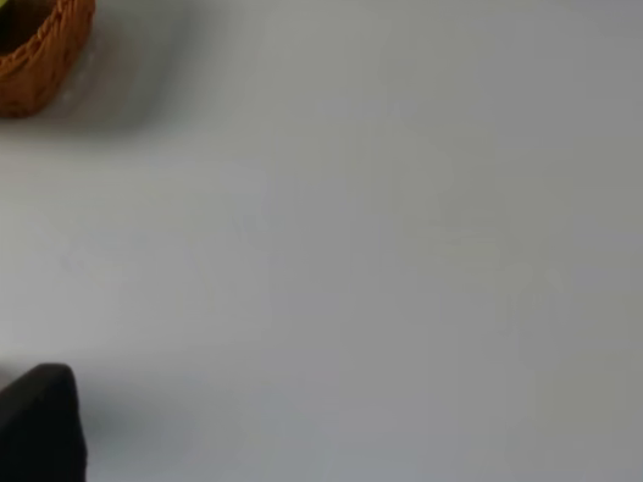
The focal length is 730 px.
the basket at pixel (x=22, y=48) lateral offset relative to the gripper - 21 cm to the left.
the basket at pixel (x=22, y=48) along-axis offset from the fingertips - 39 cm.
